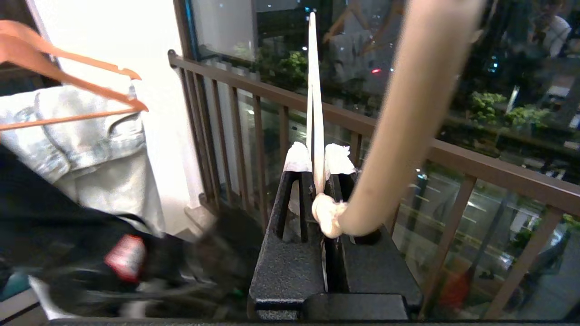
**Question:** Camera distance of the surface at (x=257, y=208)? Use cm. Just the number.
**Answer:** 126.4

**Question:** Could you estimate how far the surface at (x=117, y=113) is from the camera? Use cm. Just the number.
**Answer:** 84.7

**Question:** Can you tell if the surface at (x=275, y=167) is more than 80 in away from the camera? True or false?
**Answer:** false

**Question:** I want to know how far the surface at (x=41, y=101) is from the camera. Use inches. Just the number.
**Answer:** 28.1

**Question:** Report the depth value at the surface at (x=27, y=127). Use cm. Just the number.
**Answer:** 70.5

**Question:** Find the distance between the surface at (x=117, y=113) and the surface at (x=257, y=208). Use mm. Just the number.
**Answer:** 645

